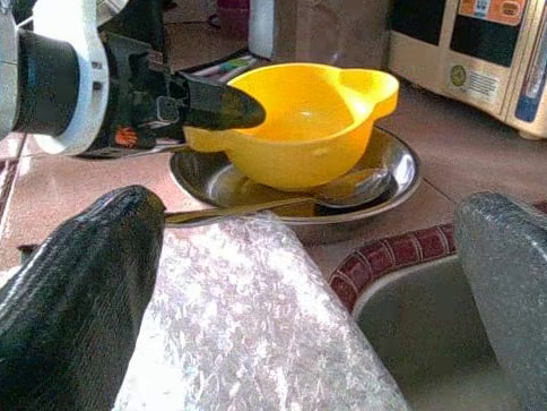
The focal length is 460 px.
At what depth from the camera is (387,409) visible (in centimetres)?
14.7

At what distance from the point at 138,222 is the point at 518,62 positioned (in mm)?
359

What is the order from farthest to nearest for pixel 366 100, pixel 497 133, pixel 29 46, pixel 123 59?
pixel 497 133 > pixel 366 100 > pixel 123 59 > pixel 29 46

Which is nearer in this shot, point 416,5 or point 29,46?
point 29,46

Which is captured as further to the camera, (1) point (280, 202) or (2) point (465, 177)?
(2) point (465, 177)

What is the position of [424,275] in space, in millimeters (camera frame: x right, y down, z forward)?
(91, 42, 271)

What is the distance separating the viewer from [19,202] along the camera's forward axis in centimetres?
30.5

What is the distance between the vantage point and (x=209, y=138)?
26.1 centimetres

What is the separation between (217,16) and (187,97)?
518mm

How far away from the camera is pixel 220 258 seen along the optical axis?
205 mm

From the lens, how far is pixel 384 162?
1.025 ft

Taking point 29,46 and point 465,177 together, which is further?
point 465,177

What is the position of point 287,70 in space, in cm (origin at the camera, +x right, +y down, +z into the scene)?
(1.0, -9.9, 32.5)

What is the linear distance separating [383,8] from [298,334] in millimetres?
402

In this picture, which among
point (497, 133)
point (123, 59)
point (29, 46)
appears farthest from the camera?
point (497, 133)

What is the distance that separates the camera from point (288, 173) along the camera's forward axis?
0.268 m

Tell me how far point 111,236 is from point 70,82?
15.5 centimetres

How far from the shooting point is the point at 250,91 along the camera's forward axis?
31.8cm

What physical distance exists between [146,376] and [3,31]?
14.6 centimetres

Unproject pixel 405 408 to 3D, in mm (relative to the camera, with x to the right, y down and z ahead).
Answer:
(43, 66, 148)

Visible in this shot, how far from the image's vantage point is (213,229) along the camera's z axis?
0.223 m

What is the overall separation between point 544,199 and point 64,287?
332 mm

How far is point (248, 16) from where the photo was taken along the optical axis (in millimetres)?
668
